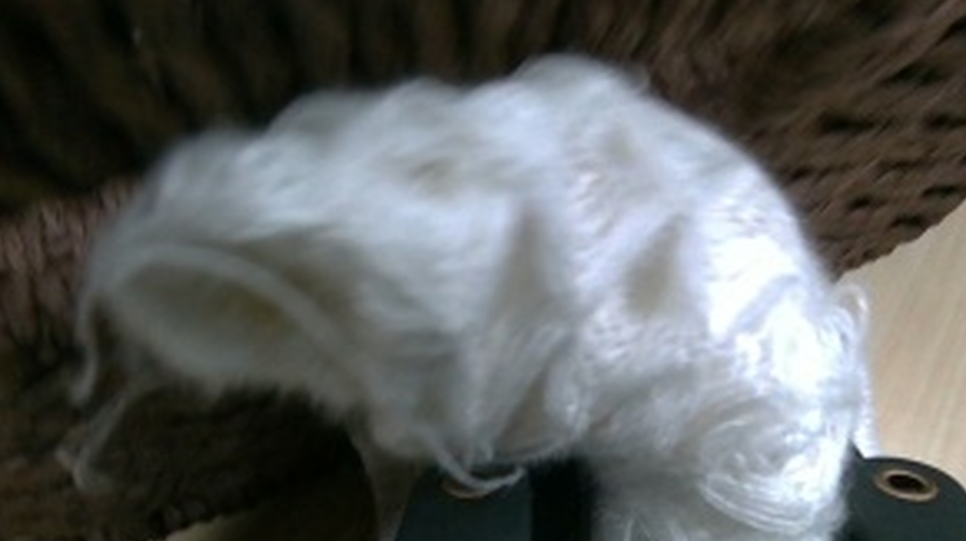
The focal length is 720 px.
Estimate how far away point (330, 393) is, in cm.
6.3
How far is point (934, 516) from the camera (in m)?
0.069
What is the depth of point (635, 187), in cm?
6.2
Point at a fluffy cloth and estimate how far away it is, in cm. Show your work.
Position in the image: (499, 260)
Edge pixels: (189, 140), (836, 539)
Size in the image = sqrt((836 - 189)^2 + (539 - 140)^2) = 760 px
Physical size ≈ 6.5 cm
Distance = focal length * physical size / size in the image = 720 * 6.5 / 760 = 6.2 cm
